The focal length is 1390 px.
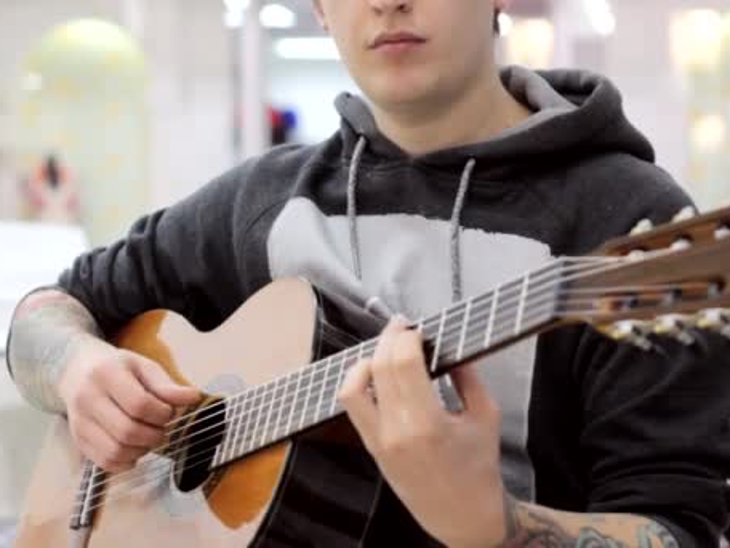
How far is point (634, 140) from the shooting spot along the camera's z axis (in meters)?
1.23

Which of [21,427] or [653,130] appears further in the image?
[653,130]

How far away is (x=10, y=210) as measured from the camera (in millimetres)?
6640

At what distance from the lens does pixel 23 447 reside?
360 centimetres

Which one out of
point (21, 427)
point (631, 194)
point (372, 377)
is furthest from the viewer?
point (21, 427)

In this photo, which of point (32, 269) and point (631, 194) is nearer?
point (631, 194)

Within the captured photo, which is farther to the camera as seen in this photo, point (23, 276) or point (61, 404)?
point (23, 276)

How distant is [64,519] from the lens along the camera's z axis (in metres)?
1.38

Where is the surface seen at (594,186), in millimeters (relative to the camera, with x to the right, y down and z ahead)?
(194, -74, 1185)

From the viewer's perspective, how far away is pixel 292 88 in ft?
21.3

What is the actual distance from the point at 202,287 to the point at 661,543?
65cm

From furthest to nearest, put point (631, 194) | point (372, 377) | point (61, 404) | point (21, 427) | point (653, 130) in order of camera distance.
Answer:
point (653, 130), point (21, 427), point (61, 404), point (631, 194), point (372, 377)

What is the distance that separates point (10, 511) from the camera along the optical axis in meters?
3.88

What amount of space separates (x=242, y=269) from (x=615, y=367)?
0.47 meters

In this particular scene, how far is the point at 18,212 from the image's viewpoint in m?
6.64

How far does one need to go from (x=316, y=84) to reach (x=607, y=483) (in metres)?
5.27

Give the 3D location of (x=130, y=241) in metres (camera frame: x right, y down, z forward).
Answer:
(-0.26, -0.04, 1.57)

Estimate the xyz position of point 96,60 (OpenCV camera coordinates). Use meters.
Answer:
(-1.28, -1.02, 6.65)

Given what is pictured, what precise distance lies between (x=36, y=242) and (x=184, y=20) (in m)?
2.77

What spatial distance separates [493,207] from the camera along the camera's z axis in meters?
1.23

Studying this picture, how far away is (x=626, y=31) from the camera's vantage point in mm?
6280

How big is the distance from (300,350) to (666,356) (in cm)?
30

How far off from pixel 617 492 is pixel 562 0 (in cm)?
548
